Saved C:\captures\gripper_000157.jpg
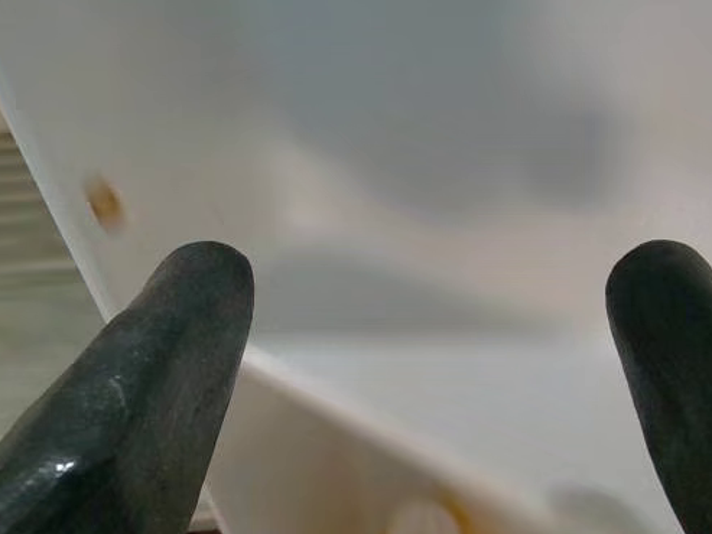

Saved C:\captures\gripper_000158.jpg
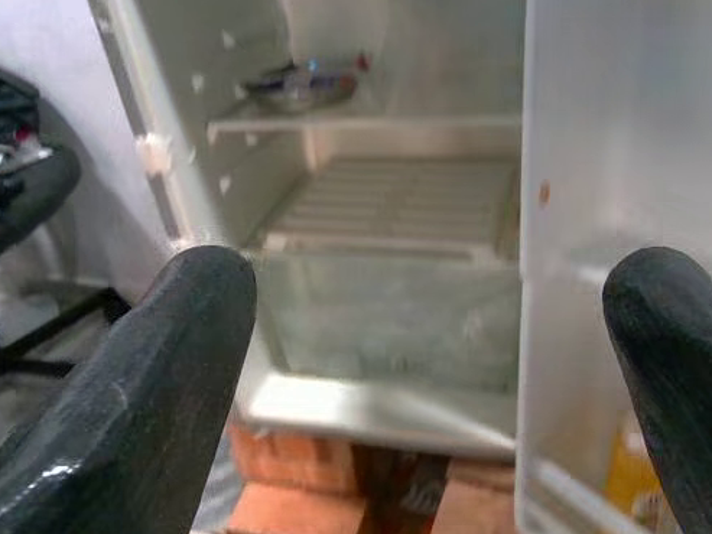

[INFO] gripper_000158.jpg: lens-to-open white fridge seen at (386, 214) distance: 782 millimetres.
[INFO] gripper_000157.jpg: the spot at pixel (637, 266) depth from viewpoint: 93 millimetres.
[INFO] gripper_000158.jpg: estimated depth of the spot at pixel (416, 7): 785 millimetres.
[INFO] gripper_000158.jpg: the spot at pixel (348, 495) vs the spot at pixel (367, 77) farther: The spot at pixel (348, 495).
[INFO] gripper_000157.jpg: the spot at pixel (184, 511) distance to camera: 71 millimetres.
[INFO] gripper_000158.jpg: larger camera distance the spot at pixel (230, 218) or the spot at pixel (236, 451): The spot at pixel (236, 451).
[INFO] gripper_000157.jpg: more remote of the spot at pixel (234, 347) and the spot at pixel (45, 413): The spot at pixel (234, 347).
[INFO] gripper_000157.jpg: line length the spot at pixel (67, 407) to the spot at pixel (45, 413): 3 millimetres.
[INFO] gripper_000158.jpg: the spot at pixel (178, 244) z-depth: 691 millimetres.
